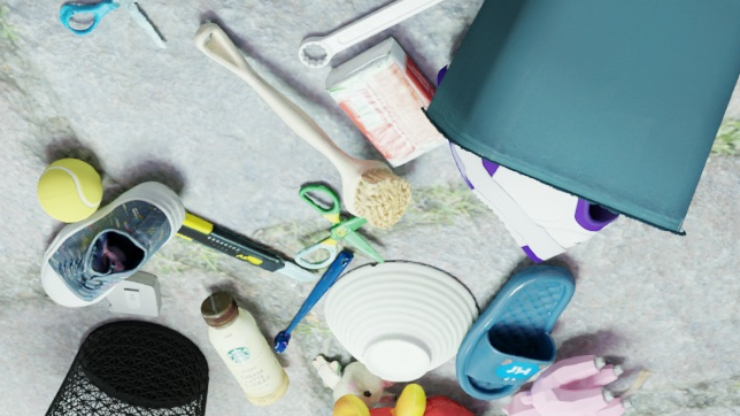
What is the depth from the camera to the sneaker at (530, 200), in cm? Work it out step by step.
Edges: (448, 144), (619, 216)
Physical span across the view ≈ 17.0 cm
Span in pixels = √((619 - 448)² + (216 - 144)²) = 186 px
Focal length ≈ 1050 px
Depth = focal length × physical span / span in pixels = 1050 × 17.0 / 186 = 96.0 cm
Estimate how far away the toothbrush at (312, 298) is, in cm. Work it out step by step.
Edges: (350, 250), (274, 350)
Physical span across the view ≈ 14.3 cm
Span in pixels = √((350 - 274)² + (350 - 250)²) = 126 px
Depth = focal length × physical span / span in pixels = 1050 × 14.3 / 126 = 119.2 cm
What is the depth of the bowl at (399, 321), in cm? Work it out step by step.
Edges: (321, 310), (478, 310)
Physical span across the view ≈ 17.6 cm
Span in pixels = 478 - 321 = 157 px
Depth = focal length × physical span / span in pixels = 1050 × 17.6 / 157 = 117.7 cm
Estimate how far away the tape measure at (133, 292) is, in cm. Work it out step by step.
Edges: (106, 297), (160, 297)
Physical span across the view ≈ 6.2 cm
Span in pixels = 160 - 106 = 54 px
Depth = focal length × physical span / span in pixels = 1050 × 6.2 / 54 = 120.6 cm
